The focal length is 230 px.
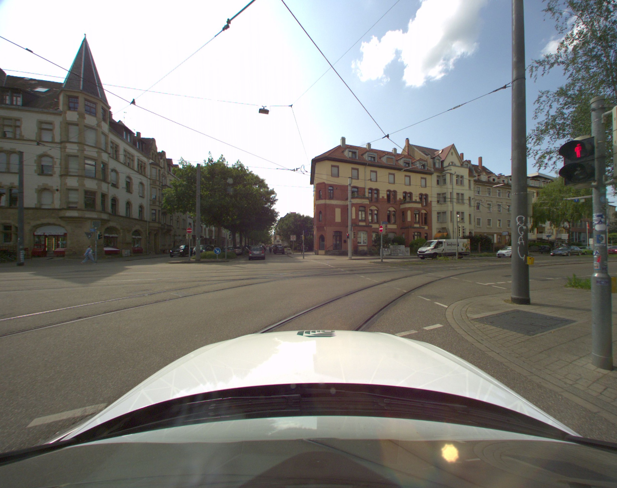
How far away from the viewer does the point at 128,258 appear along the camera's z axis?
29.9 meters

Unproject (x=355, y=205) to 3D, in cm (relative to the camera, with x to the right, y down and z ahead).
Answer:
(633, -551, 3436)

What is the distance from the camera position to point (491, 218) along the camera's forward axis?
47776 mm

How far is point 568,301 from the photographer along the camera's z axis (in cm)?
594

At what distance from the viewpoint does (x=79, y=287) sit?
28.0 ft

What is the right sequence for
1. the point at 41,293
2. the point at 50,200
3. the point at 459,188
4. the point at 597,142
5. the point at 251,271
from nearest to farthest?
the point at 597,142 → the point at 41,293 → the point at 251,271 → the point at 50,200 → the point at 459,188

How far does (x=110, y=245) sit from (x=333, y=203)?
107ft

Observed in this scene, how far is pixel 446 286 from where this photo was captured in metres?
8.50

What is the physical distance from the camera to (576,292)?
7142mm

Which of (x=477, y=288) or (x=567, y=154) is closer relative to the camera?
(x=567, y=154)

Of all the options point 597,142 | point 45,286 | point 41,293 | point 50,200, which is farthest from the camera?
point 50,200

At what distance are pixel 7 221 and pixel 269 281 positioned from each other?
109 feet

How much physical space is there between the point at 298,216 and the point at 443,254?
121ft

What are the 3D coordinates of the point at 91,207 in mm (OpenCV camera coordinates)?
(-28464, -4386, 29630)

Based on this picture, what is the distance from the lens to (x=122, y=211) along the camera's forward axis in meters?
31.2

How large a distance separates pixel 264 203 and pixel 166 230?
769 inches

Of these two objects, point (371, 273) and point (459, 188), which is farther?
point (459, 188)

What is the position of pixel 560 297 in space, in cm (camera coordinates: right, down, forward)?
(699, 152, 652)

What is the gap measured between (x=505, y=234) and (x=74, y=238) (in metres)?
62.0

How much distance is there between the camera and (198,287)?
8.41 metres

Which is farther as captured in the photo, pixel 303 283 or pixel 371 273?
pixel 371 273

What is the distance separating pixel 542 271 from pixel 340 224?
80.1ft

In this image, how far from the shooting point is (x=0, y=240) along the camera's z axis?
2406cm
